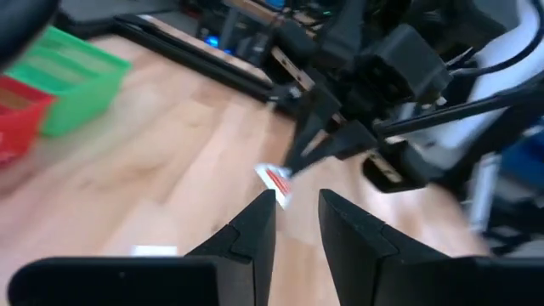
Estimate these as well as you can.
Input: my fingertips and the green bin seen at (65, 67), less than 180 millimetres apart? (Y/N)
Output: N
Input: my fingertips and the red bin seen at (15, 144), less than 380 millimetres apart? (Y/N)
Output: Y
